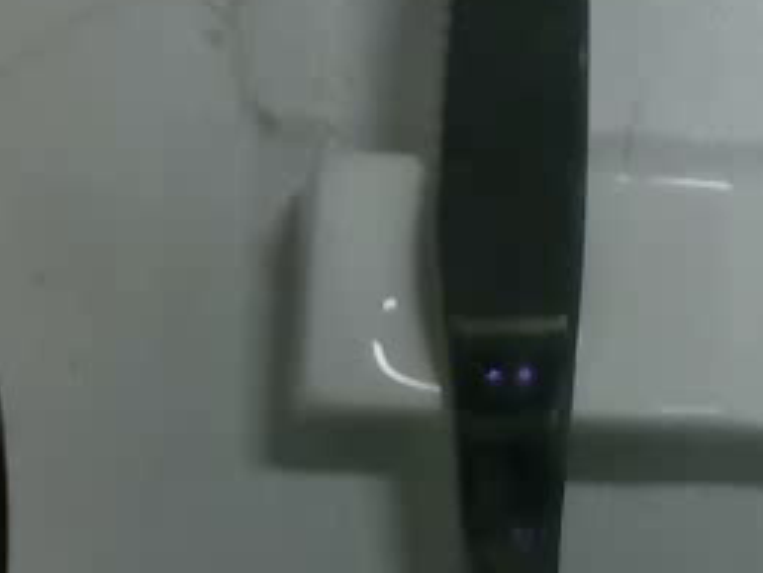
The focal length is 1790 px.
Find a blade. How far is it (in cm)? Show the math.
Pixel: (512, 209)
Endpoints: (446, 324), (574, 330)
Size in pixels = sqrt((574 - 446)**2 + (330 - 324)**2) = 128 px
Real size ~ 1.4 cm
Depth = focal length * real size / size in pixels = 1790 * 1.4 / 128 = 19.6 cm
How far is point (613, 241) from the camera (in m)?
0.205
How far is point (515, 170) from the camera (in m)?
0.204
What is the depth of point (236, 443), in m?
0.221
